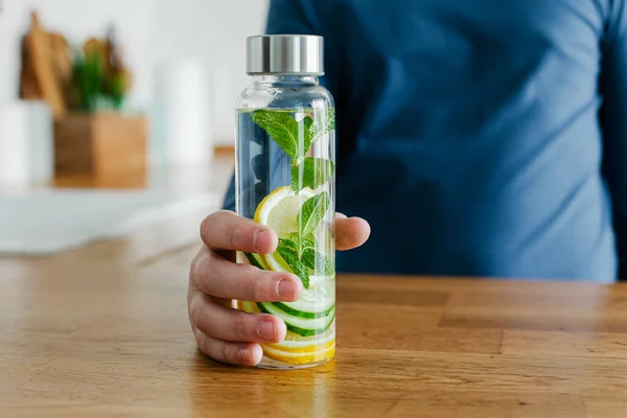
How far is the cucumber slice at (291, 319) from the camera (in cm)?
89.8
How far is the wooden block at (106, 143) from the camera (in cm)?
330.3
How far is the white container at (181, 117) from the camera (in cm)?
411.1
